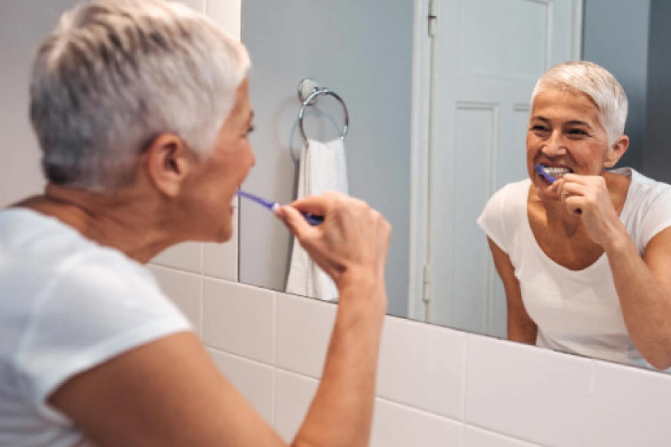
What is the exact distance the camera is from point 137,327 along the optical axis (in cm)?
70

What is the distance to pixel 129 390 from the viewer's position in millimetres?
689

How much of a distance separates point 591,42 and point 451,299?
0.45 m

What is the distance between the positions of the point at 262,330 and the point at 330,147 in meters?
0.39

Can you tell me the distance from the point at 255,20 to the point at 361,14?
0.86 feet

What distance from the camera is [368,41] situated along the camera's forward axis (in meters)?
1.41

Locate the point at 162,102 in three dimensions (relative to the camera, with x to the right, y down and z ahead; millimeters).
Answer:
(-169, -118, 778)

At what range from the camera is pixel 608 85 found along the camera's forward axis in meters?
1.06

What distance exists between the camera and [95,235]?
0.83 metres

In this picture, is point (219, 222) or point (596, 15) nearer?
point (219, 222)

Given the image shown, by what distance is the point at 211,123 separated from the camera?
2.73ft

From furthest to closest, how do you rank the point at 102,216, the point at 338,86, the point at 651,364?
1. the point at 338,86
2. the point at 651,364
3. the point at 102,216

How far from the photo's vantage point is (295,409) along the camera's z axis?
4.92 ft

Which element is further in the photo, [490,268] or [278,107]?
[278,107]

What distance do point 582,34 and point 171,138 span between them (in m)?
0.61

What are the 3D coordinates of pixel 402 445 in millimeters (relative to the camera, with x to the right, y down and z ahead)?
(111, 368, 1320)

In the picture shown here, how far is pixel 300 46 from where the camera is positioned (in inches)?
60.0

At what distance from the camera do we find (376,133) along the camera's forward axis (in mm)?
1414

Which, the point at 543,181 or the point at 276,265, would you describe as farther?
the point at 276,265

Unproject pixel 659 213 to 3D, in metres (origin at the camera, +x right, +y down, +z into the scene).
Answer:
(0.42, -0.01, 1.03)

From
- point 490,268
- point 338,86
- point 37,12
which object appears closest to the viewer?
point 490,268

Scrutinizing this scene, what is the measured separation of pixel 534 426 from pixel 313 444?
49 centimetres

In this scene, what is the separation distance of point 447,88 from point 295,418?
0.68 metres
